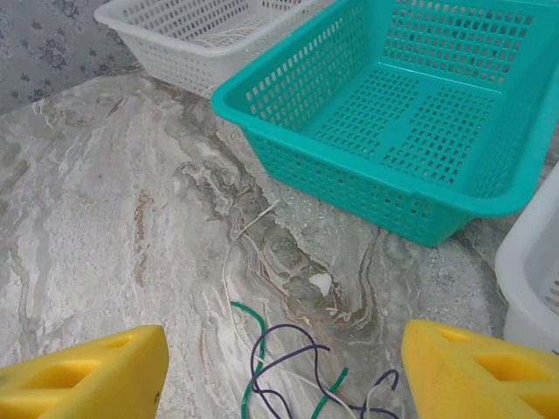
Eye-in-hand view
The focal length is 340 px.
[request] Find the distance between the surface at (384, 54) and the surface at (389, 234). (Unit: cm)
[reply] 31.4cm
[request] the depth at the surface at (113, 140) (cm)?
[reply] 45.2cm
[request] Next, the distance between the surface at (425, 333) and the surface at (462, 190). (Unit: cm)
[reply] 30.8cm
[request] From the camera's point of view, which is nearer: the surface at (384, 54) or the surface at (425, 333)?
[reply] the surface at (425, 333)
